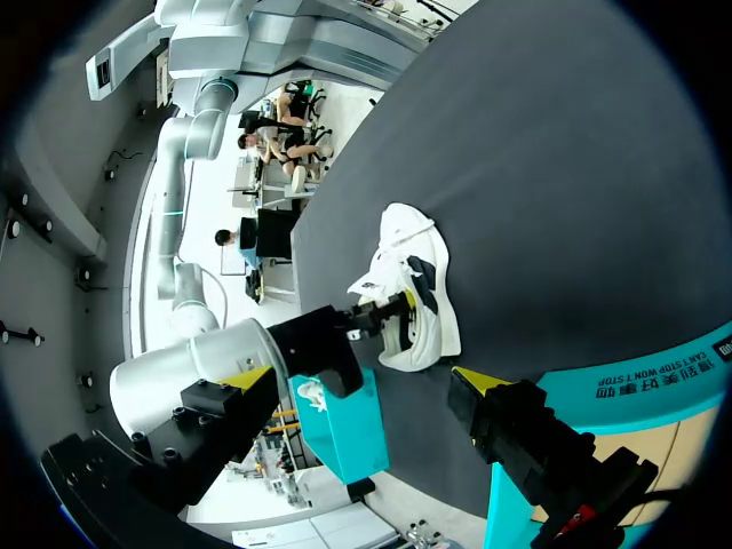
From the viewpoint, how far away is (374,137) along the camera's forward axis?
0.534m

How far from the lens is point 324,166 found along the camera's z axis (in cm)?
289.2

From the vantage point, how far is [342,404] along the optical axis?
510 millimetres

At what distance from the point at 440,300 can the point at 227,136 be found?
4815 millimetres

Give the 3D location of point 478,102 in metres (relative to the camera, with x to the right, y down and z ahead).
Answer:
(0.185, -0.286, 0.277)

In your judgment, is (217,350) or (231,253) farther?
(231,253)

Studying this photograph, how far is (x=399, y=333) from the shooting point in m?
0.377

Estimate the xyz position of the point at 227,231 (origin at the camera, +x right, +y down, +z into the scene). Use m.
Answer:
(-1.486, -0.531, 2.293)

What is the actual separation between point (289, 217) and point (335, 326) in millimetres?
2244

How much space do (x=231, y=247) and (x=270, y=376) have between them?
349.2 centimetres

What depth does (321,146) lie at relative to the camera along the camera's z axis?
279.2 centimetres

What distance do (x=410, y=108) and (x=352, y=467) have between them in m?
0.842

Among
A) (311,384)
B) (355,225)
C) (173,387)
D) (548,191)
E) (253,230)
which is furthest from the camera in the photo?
(253,230)

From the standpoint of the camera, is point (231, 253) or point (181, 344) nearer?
point (181, 344)

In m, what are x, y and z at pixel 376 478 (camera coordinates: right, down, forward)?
(0.144, 2.169, 1.985)

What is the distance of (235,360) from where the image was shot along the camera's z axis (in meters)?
0.186

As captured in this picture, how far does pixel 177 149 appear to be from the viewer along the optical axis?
40.8 cm

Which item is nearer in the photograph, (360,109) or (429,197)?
(429,197)

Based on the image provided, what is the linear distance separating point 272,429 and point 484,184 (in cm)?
296.6

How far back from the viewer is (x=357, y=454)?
1.591ft

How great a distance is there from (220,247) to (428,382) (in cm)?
341.5

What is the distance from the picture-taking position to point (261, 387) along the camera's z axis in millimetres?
87

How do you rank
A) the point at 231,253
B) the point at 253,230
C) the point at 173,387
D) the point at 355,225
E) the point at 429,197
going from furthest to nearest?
the point at 231,253, the point at 253,230, the point at 355,225, the point at 429,197, the point at 173,387
